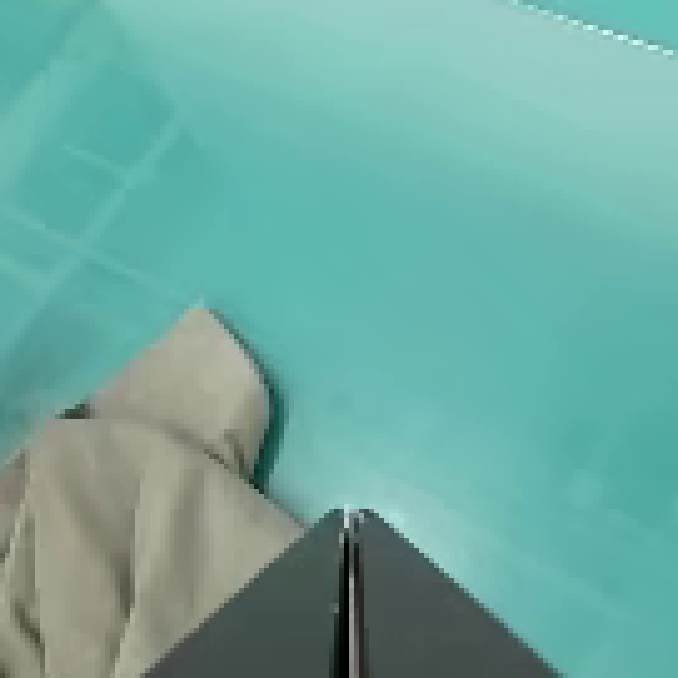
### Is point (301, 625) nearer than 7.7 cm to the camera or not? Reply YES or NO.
NO

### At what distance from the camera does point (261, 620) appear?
12.7 cm

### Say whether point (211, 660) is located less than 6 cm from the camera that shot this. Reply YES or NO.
NO

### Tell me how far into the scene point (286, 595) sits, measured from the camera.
13.3 cm

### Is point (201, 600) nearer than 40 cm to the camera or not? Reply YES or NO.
NO

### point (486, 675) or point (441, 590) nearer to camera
point (486, 675)

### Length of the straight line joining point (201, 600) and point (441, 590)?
45.4 cm

